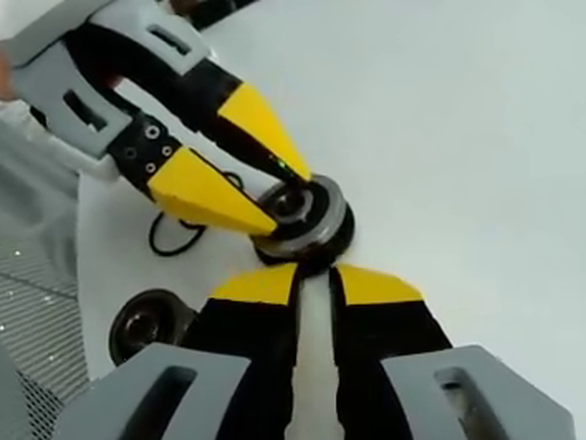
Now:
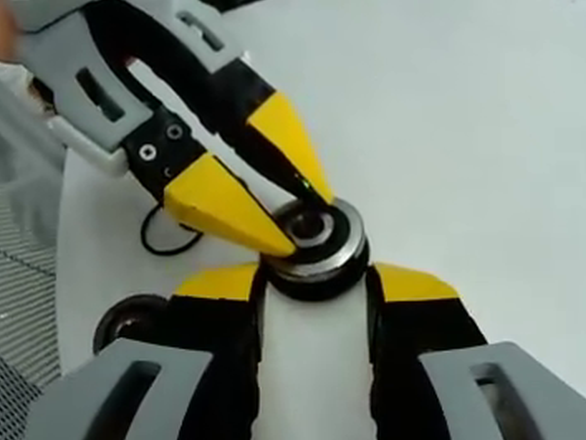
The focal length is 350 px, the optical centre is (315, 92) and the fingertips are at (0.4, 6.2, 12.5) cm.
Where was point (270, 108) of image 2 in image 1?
[238, 98]
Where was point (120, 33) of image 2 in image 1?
[99, 55]
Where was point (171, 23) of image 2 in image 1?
[142, 38]
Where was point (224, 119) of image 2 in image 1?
[199, 116]
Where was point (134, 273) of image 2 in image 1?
[146, 276]
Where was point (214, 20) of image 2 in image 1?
[182, 28]
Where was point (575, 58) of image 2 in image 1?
[552, 8]
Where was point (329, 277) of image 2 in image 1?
[313, 250]
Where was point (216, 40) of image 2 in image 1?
[183, 45]
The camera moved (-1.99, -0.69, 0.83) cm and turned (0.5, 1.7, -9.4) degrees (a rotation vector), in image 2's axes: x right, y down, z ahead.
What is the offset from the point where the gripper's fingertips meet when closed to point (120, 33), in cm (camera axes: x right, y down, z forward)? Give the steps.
Same point in image 1: (99, 55)
Lens distortion: too large to triangulate
Depth by eye ≈ 13.2 cm
Right of the camera ≈ -8.4 cm
Down from the camera ≈ -2.5 cm
From the fingertips = (right, down, depth) − fingertips = (-8.4, -2.5, 13.2) − (0.4, 6.2, 12.5) = (-8.8, -8.7, 0.7) cm
Between the fingers? no
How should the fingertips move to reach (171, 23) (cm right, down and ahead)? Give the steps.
Same point in image 1: (142, 38)
Lens distortion: too large to triangulate
Depth by eye ≈ 13.1 cm
Right of the camera ≈ -5.8 cm
Down from the camera ≈ -2.8 cm
From the fingertips = (right, down, depth) − fingertips = (-5.8, -2.8, 13.1) − (0.4, 6.2, 12.5) = (-6.2, -9.0, 0.6) cm
Between the fingers? no
